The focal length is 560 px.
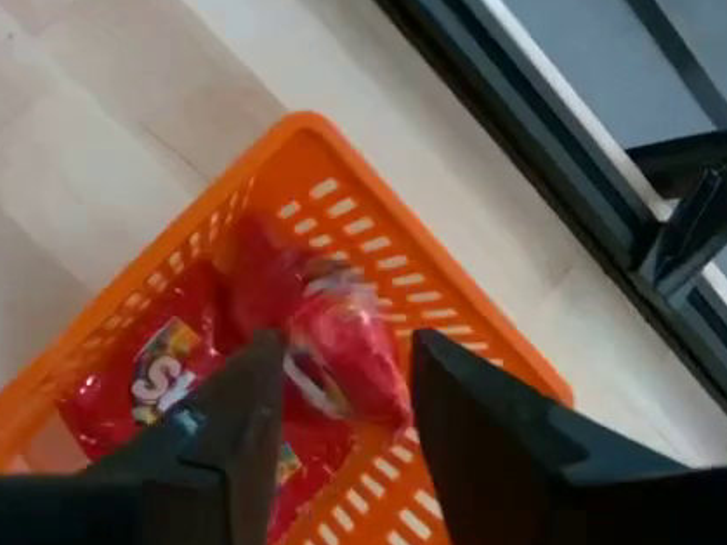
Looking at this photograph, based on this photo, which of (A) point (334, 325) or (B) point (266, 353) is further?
(A) point (334, 325)

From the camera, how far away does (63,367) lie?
120mm

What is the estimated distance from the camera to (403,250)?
15.3cm

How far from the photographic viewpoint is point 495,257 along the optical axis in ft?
0.729

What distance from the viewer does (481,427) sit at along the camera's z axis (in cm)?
8.0

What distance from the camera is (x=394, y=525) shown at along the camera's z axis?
0.167m

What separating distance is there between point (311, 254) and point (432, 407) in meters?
0.079

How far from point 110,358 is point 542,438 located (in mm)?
128

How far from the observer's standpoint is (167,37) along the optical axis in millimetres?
177

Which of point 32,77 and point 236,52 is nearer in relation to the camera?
point 32,77

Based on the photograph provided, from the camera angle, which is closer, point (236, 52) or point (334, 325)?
point (334, 325)

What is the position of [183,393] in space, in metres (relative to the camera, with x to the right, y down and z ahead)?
(-0.052, 0.034, 0.157)

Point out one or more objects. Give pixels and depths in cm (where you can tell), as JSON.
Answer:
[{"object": "orange bin", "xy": [405, 507], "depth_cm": 16.9}, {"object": "red packet", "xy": [170, 396]}]

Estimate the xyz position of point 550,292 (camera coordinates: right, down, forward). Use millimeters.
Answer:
(73, 8, 231)

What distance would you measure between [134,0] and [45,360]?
0.403ft

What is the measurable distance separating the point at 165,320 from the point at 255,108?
0.078 metres

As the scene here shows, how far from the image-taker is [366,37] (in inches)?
8.06

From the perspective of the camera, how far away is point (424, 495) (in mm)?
169
